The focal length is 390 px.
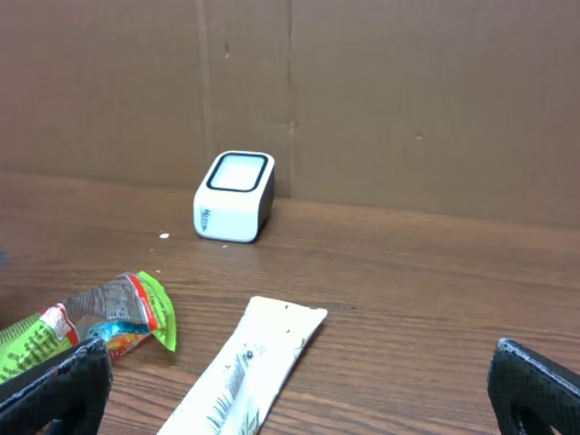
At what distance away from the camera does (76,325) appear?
0.30 m

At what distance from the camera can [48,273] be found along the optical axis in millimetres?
459

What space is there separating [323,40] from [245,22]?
4.65 inches

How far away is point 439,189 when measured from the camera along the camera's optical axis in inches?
23.53

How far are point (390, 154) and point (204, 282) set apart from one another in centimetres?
33.8

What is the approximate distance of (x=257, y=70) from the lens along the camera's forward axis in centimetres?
59.6

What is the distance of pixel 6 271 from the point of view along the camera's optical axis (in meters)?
0.46

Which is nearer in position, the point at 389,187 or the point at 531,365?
the point at 531,365

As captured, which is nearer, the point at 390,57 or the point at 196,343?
the point at 196,343

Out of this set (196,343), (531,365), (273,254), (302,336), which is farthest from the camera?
(273,254)

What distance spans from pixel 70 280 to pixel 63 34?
447 mm

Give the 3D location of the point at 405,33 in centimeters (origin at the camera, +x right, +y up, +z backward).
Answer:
(15.8, 25.1, -52.7)

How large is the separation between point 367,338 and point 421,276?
0.424 ft

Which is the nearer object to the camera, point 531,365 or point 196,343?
point 531,365

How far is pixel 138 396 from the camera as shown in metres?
0.30

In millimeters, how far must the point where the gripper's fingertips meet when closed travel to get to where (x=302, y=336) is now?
249

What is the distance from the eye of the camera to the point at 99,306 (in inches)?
12.32

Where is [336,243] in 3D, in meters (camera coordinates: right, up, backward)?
(0.063, -0.035, -0.525)

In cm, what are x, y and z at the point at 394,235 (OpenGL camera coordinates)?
(14.7, -2.4, -54.7)

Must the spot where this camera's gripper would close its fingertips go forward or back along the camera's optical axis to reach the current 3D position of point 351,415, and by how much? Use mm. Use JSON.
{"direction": "forward", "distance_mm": 195}

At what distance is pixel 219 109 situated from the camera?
0.64 meters

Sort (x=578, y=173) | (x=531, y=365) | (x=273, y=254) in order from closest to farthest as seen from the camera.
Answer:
(x=531, y=365) → (x=273, y=254) → (x=578, y=173)

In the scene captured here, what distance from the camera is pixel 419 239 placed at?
1.746 feet

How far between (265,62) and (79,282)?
393 millimetres

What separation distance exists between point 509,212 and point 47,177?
2.681 feet

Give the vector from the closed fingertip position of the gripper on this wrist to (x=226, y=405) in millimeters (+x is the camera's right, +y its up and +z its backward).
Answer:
(-41, -83, -150)

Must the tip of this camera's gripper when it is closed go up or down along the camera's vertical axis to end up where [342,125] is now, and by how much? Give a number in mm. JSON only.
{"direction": "up", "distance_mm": 175}
